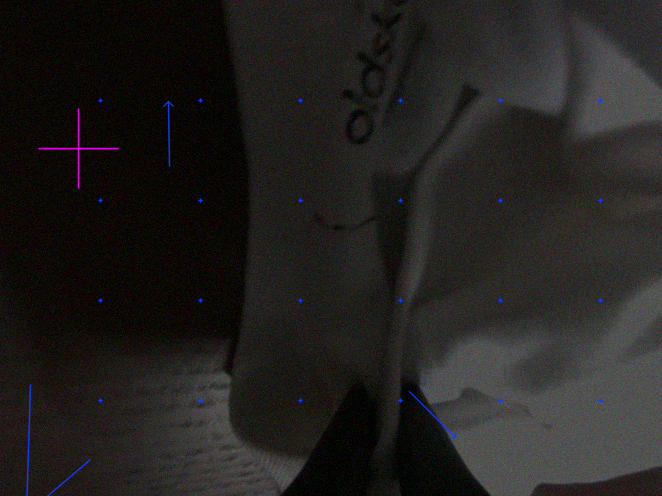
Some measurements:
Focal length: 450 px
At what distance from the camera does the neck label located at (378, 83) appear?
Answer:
Around 80 millimetres
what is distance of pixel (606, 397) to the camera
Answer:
Around 127 millimetres
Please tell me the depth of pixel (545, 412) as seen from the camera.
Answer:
Around 123 millimetres
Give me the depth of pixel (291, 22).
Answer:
Around 77 millimetres
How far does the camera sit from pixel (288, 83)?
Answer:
Around 81 millimetres
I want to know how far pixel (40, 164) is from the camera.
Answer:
Around 78 millimetres
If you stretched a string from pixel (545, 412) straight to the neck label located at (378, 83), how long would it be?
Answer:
Around 103 millimetres
